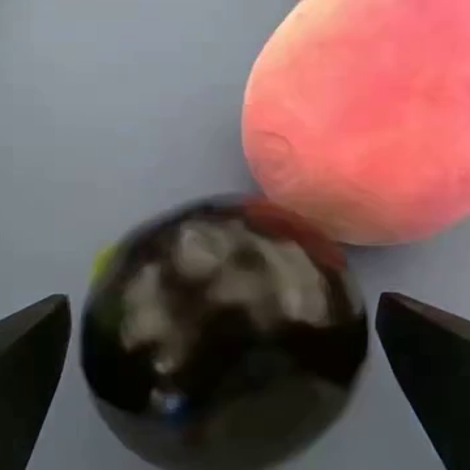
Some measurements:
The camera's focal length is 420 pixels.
**Estimate how far the pink peach sits to the left or right of the gripper tips. Answer in cm. No need to be exact. Answer in JSON. Use signs: + is right.**
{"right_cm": 4}

**What's the depth to the dark ball, in cm? No need to be exact. Answer in JSON.**
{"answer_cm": 8}

